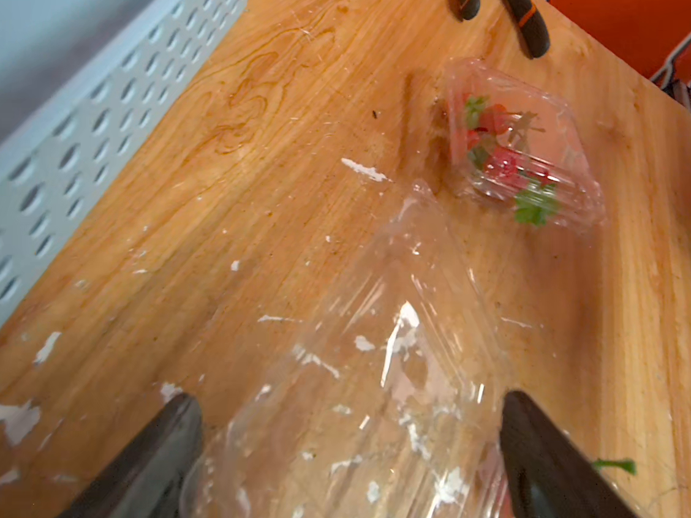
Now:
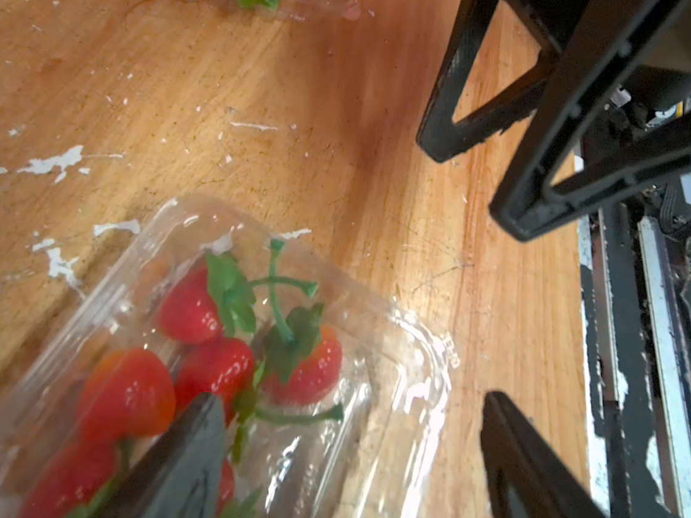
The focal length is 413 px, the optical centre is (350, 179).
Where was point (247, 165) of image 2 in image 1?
[517, 361]
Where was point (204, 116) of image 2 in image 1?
[483, 309]
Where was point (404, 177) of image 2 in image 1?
[623, 387]
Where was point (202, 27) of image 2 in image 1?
[470, 222]
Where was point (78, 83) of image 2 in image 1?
[404, 270]
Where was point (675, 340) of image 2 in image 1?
out of view
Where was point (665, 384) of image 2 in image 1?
out of view
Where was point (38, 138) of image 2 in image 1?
[388, 319]
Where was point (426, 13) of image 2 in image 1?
[613, 221]
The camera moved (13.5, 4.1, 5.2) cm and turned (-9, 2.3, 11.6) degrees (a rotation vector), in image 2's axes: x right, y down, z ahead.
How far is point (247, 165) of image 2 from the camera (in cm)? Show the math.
Match in image 1: (517, 361)
Lens distortion: small, but non-square pixels can throw off triangulation
Estimated depth ≈ 17.6 cm
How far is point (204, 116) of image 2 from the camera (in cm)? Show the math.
Match in image 1: (483, 309)
Lens distortion: small, but non-square pixels can throw off triangulation
Estimated depth ≈ 18.0 cm
